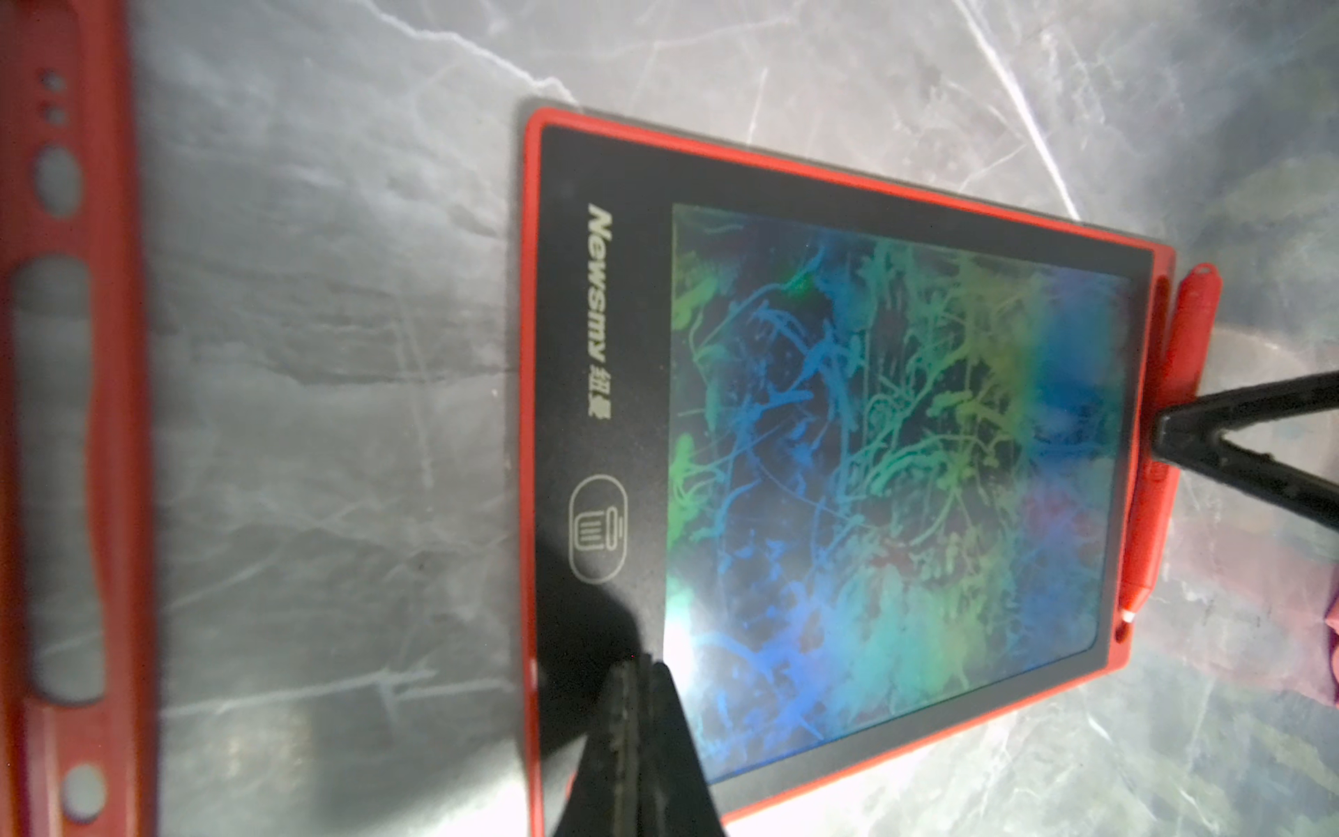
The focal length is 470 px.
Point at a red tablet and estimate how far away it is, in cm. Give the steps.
Pixel: (834, 364)
Edges: (832, 777), (850, 173)
Span in the image = √((850 - 832)² + (777 - 173)²) = 604 px
True span ≈ 14.5 cm
Depth = focal length · true span / span in the image = 470 · 14.5 / 604 = 11.3 cm
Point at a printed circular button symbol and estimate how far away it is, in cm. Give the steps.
Pixel: (597, 507)
Edges: (598, 474), (598, 584)
Span in the image = 584 - 474 = 110 px
True span ≈ 2.1 cm
Depth = focal length · true span / span in the image = 470 · 2.1 / 110 = 9.0 cm
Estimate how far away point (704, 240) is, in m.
0.10
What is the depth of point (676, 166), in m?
0.10
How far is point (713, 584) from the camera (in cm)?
10.4
